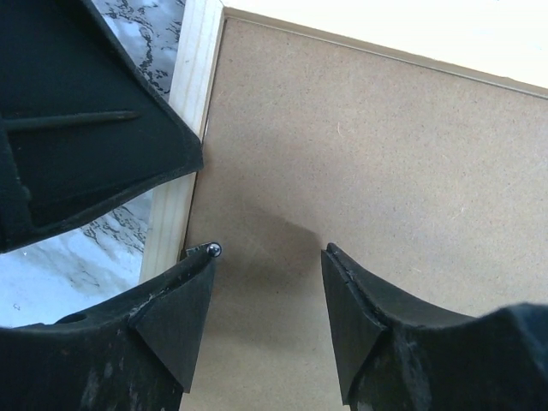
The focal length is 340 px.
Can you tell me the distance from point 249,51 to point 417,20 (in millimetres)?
71

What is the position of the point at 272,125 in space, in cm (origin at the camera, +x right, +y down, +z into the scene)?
(-0.2, -3.6, 14.7)

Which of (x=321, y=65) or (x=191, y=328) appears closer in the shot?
(x=191, y=328)

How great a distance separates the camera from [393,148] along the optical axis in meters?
0.152

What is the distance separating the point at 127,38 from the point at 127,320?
0.129 meters

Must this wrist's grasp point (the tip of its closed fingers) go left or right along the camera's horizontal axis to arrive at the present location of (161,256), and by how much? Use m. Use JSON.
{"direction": "left", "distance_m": 0.043}

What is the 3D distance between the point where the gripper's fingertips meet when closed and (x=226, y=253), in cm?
1.8

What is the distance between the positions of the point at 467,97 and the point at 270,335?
14.5cm

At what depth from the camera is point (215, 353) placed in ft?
0.539

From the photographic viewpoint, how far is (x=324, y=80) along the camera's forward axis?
14.5cm

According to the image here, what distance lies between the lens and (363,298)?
8.6cm

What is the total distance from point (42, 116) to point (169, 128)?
4.4 cm

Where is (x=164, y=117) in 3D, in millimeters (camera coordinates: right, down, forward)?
(-38, -31, 115)

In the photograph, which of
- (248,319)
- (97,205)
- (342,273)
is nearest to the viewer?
(97,205)

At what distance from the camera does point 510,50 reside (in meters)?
0.146

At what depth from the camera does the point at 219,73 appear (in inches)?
5.56

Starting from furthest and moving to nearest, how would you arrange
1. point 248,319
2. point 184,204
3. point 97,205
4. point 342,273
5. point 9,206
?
point 248,319 → point 184,204 → point 342,273 → point 97,205 → point 9,206

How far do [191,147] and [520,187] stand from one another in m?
0.155

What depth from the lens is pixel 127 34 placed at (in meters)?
0.146

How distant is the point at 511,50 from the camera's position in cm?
14.6

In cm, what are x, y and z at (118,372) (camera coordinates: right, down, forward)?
(-3.1, 3.2, 6.4)

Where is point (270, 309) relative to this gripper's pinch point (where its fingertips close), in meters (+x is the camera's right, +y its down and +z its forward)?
(0.003, 0.029, 0.012)

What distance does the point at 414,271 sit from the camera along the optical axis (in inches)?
6.40

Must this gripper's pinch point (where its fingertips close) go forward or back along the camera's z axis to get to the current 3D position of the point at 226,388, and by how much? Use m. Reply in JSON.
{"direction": "forward", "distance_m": 0.019}

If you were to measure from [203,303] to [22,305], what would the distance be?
3.71 inches

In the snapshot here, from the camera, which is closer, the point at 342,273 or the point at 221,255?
the point at 342,273
